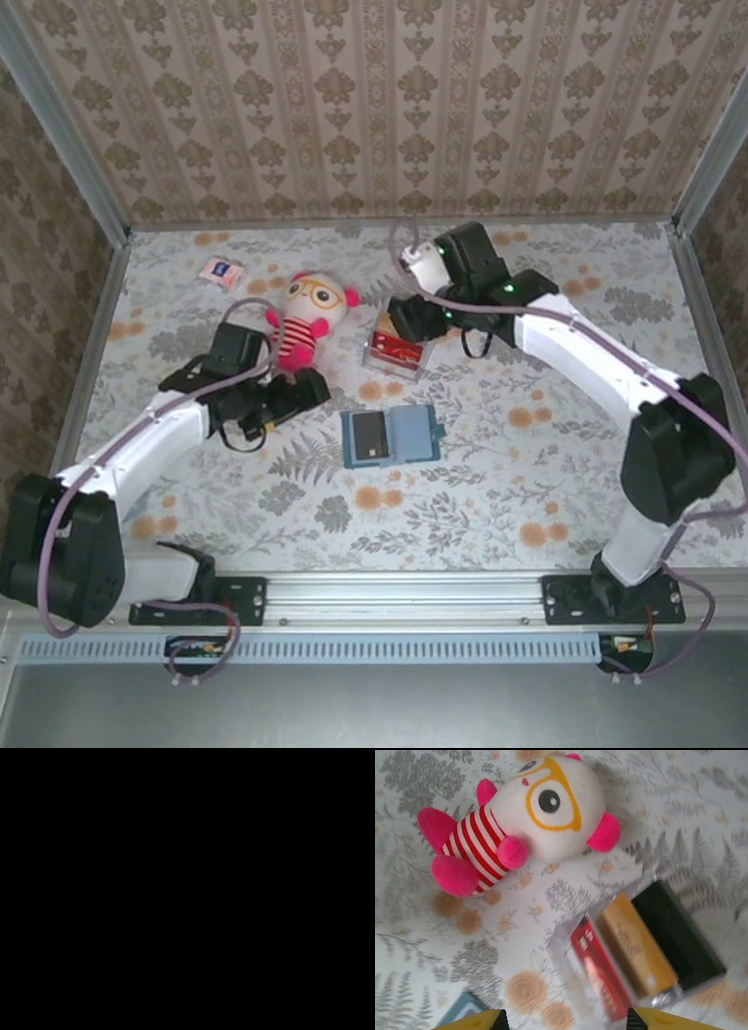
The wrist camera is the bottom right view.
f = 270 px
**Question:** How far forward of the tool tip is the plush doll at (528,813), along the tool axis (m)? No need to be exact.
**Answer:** 0.20 metres.

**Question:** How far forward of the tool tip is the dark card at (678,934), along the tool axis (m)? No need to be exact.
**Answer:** 0.11 metres.

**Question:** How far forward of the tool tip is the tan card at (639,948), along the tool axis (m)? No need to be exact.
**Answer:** 0.13 metres.

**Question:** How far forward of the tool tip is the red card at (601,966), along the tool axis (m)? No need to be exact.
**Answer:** 0.13 metres.

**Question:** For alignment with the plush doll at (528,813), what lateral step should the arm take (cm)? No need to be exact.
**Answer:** My estimate is 3 centimetres to the left.

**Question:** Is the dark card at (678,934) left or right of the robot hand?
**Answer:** That's right.

